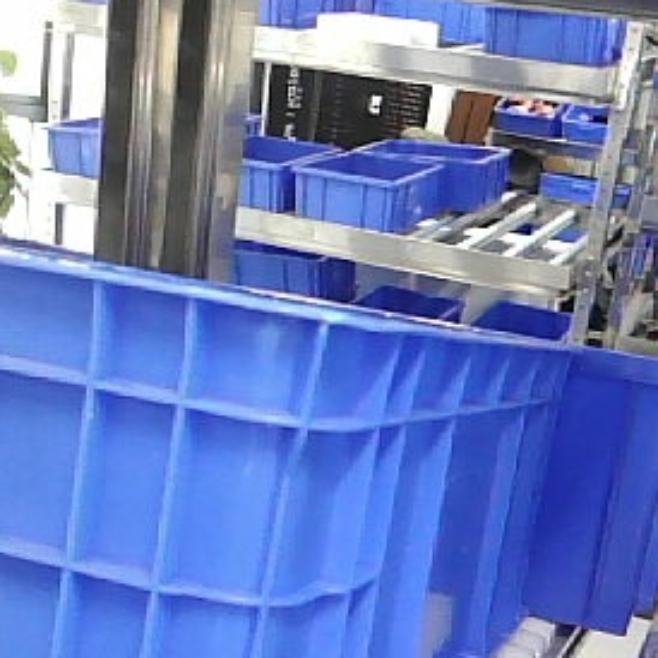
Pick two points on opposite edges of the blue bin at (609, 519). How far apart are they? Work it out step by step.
True span ~ 16.4 cm
Opposite edges: (583, 622), (650, 359)
Span in the image = sqrt((650 - 583)**2 + (622 - 359)**2) = 271 px
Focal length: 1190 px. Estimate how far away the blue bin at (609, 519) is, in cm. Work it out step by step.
Depth = focal length * true span / span in the image = 1190 * 16.4 / 271 = 72.0 cm
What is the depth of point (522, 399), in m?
0.552
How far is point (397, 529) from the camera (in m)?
0.395
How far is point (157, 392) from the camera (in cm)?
30.4
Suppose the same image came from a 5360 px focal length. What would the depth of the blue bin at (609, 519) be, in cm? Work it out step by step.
Depth = focal length * true span / span in the image = 5360 * 16.4 / 271 = 324.4 cm
